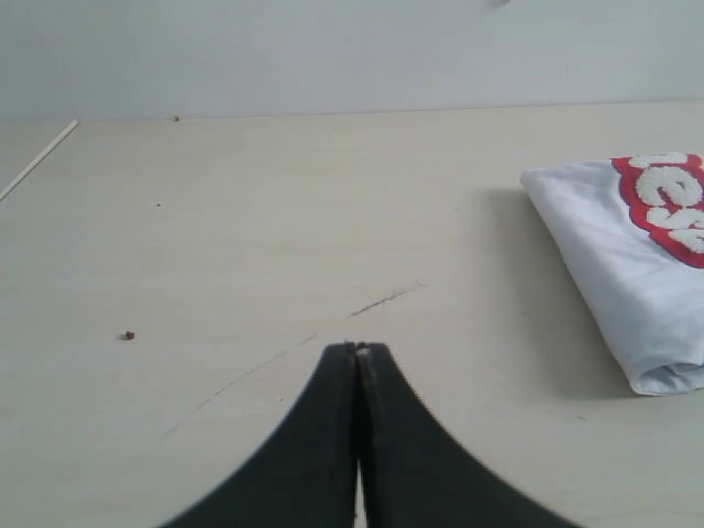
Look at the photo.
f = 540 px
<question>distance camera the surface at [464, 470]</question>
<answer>approximately 7.0 cm</answer>
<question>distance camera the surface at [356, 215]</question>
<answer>approximately 47.4 cm</answer>
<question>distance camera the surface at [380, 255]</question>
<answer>approximately 42.5 cm</answer>
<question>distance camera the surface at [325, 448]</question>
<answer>approximately 7.6 cm</answer>
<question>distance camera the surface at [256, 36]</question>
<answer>approximately 60.4 cm</answer>
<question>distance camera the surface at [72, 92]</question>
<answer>approximately 64.2 cm</answer>
